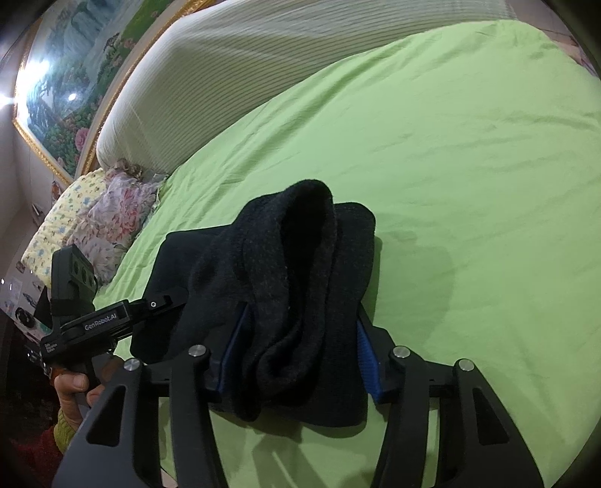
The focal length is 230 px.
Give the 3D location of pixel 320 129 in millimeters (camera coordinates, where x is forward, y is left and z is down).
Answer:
(300, -31, -171)

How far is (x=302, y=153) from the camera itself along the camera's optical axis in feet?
0.975

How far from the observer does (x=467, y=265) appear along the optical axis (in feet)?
0.357

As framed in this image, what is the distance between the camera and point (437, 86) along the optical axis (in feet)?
0.669

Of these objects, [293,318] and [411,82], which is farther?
[411,82]

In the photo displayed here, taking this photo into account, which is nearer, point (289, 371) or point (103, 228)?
point (289, 371)

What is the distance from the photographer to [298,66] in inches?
15.14

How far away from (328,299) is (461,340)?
7.6cm

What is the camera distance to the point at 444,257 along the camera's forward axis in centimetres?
12.0

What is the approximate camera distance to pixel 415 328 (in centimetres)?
10.9

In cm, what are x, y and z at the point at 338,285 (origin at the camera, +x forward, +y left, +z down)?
(11.6, -2.0, 1.8)

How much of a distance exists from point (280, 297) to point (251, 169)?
0.989 feet

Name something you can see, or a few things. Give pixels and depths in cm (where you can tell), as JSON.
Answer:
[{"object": "gold-framed landscape painting", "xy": [68, 86]}, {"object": "pale ribbed upholstered headboard", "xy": [233, 75], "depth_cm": 39.9}]

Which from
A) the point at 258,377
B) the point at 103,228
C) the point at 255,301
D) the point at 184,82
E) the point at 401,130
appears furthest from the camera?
the point at 103,228

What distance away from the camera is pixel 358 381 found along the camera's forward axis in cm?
9.5

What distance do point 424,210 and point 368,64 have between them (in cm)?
35.9

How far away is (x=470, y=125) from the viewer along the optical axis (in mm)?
150

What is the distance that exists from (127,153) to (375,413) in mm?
866
